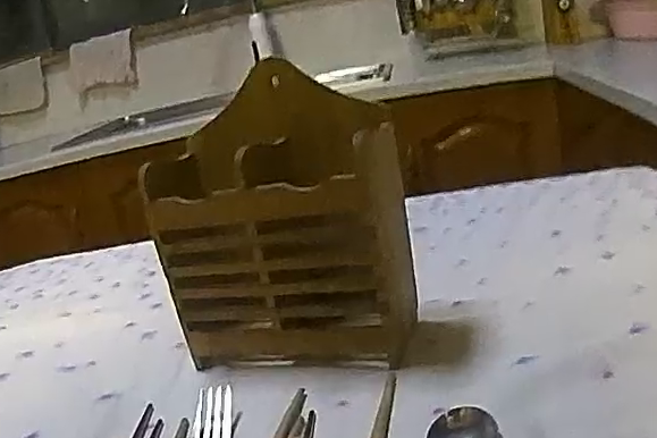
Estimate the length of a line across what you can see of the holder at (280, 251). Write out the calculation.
Real size: about 18.9 cm
Edges: (258, 63), (292, 363)
Size in pixels = sqrt((292 - 258)^2 + (363 - 63)^2) = 302 px
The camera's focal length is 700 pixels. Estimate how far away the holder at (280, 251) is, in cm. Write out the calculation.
Depth = focal length * real size / size in pixels = 700 * 18.9 / 302 = 43.8 cm
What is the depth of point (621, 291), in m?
0.425
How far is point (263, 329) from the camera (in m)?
0.423
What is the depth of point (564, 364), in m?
0.361
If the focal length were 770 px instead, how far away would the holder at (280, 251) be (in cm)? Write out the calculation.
Depth = focal length * real size / size in pixels = 770 * 18.9 / 302 = 48.2 cm
